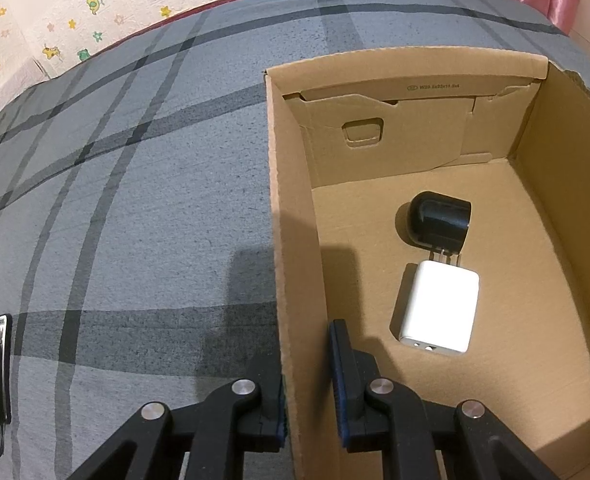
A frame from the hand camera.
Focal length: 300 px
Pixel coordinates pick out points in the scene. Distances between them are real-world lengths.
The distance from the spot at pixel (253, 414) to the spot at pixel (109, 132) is 48 centimeters.
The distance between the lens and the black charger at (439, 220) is 17 centimeters.
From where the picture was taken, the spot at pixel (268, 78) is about 16 centimeters away.
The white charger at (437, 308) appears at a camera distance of 15 centimeters.
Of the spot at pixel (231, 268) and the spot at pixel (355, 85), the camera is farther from the spot at pixel (231, 268).
